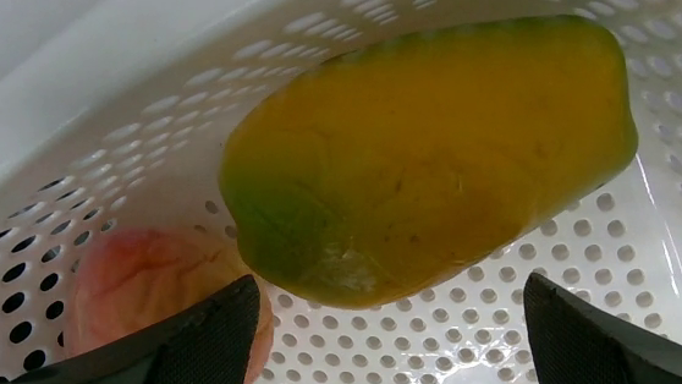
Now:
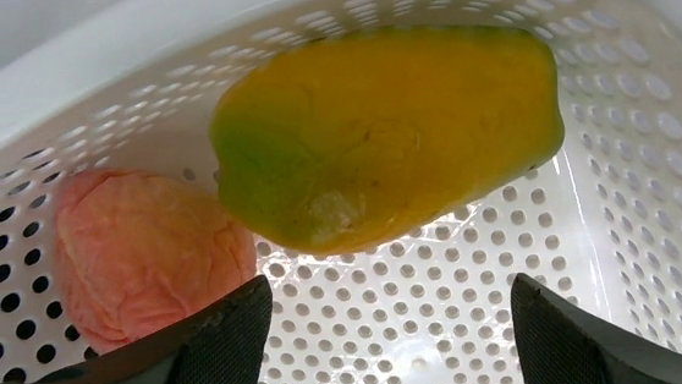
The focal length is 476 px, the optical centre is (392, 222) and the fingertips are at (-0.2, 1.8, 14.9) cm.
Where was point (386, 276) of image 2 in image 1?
[434, 302]
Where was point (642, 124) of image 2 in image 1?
out of view
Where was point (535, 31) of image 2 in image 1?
[591, 8]
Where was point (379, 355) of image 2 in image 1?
out of view
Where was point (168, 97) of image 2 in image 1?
[165, 131]
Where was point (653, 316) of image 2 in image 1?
out of view
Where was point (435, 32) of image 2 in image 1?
[468, 38]
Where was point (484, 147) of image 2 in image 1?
[542, 178]
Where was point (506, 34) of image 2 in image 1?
[555, 27]
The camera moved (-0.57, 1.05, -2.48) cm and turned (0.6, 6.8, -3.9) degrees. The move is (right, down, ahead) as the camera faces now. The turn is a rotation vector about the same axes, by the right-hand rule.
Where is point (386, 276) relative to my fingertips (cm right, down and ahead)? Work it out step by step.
Match in image 1: (434, 302)
Lens distortion: small
Corrected for the turn = (434, 302) rotated by (-0.6, -6.8, 3.9) degrees = (372, 308)
Disparity in y = 308 − 276 = 32 px
Pixels from centre = 308 − 222 = 86 px
Depth = (focal length × move down − pixels from centre × move ahead) / disparity = (476 × 1.05 − 86 × (-2.48)) / 32 = (499.8 − (-213.28)) / 32 = 713.08 / 32 = 22.3 cm
Right of the camera = (x − centre x) × depth / focal length = (386 − 392) × 22.3 / 476 = -0.3 cm
Down from the camera = (y − centre y) × depth / focal length = (276 − 222) × 22.3 / 476 = 2.5 cm
Offset = (right, down, depth) − fingertips = (-0.3, 2.5, 22.3) − (-0.2, 1.8, 14.9) = (-0.1, 0.7, 7.4) cm
If I closed now, would that point be between the fingertips? no
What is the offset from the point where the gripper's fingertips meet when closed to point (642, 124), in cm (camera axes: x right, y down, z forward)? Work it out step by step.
Match in image 1: out of view, so can't triangulate
Depth by eye ≈ 14.7 cm
Right of the camera = (x − centre x) × depth / focal length = (642 − 392) × 14.7 / 476 = 7.7 cm
Down from the camera = (y − centre y) × depth / focal length = (124 − 222) × 14.7 / 476 = -3.0 cm
Offset = (right, down, depth) − fingertips = (7.7, -3.0, 14.7) − (-0.2, 1.8, 14.9) = (7.9, -4.8, -0.2) cm
If I closed now, would that point be between the fingertips? no
